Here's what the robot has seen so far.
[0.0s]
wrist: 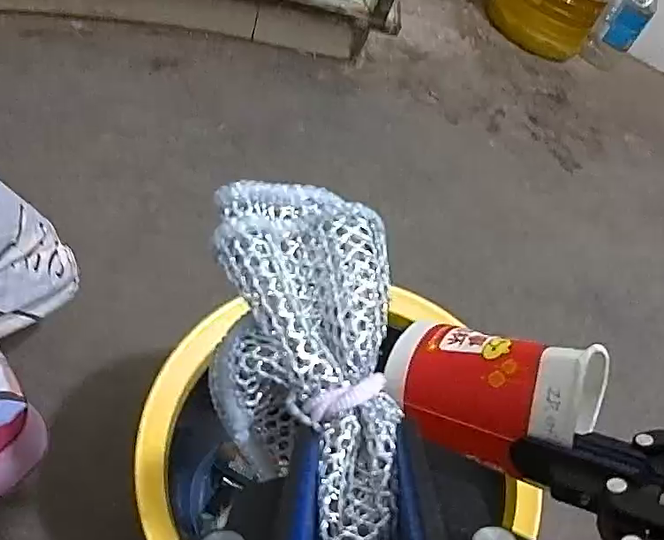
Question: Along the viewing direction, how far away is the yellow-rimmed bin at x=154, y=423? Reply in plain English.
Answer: Around 12.1 in.

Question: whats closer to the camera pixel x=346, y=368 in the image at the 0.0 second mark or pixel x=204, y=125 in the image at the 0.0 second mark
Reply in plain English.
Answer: Pixel x=346, y=368 in the image at the 0.0 second mark, by the look of it.

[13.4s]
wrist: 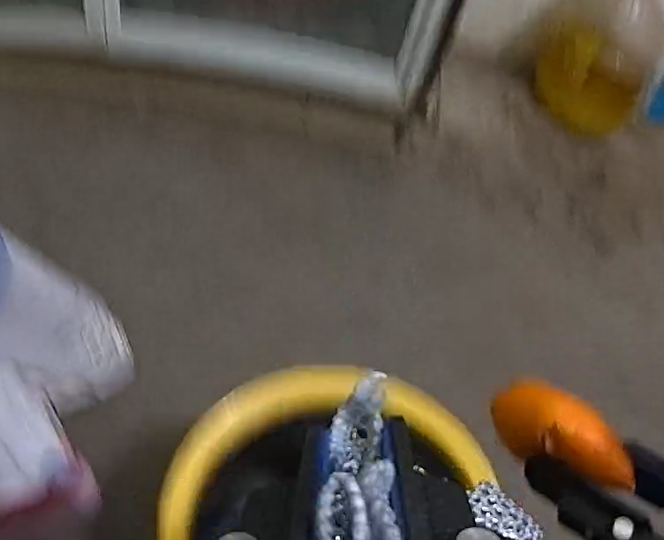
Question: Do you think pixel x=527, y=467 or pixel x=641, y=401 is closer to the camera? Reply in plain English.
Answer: That would be pixel x=527, y=467.

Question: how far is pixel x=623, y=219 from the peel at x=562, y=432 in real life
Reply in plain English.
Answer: That's roughly 44.4 in.

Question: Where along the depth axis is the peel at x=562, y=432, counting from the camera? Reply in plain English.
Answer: The peel at x=562, y=432 sits about 7.0 in away.

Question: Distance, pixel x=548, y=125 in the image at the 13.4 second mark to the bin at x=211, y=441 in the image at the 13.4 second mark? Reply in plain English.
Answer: About 47.5 in apart.

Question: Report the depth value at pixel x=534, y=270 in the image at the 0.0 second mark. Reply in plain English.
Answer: Roughly 32.8 in.

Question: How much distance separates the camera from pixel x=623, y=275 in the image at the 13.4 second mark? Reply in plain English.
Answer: 39.8 in or so.

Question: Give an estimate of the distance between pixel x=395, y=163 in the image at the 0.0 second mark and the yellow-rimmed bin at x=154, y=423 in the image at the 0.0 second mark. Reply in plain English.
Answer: Estimated: 25.8 in.

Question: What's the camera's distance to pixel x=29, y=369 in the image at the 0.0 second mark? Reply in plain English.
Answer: The depth is 21.6 in.

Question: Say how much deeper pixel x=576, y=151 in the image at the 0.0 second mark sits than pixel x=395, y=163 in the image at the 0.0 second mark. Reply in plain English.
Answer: Roughly 7.5 in.

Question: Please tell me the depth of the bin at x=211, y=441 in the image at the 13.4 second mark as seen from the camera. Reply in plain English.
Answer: About 16.4 in.

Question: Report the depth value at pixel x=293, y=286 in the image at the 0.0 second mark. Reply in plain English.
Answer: The depth is 4.5 in.

